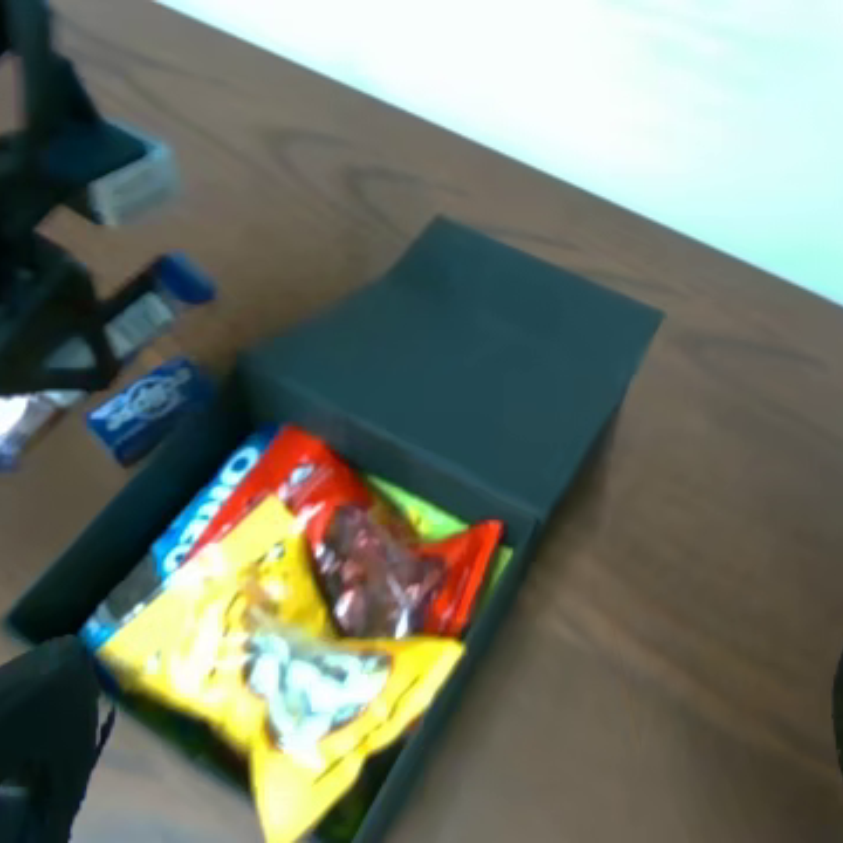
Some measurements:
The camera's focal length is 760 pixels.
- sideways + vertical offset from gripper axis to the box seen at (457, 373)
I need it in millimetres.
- 1 mm left; 108 mm down.
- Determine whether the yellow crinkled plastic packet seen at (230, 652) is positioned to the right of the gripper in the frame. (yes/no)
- No.
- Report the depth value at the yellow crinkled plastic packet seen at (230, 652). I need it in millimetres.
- 356 mm.
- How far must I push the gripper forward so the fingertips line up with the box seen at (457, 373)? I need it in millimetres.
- 390 mm.
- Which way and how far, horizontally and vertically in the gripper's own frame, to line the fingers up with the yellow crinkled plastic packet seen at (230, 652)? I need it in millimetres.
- 107 mm left; 177 mm down.
